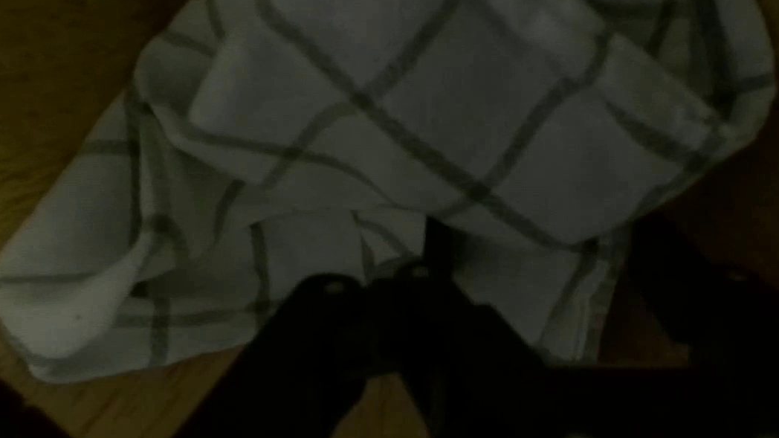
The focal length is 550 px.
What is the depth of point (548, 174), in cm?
12.9
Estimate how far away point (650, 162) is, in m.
0.126
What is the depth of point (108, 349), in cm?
14.2
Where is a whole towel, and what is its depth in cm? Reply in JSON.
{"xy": [462, 69], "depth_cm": 11.2}
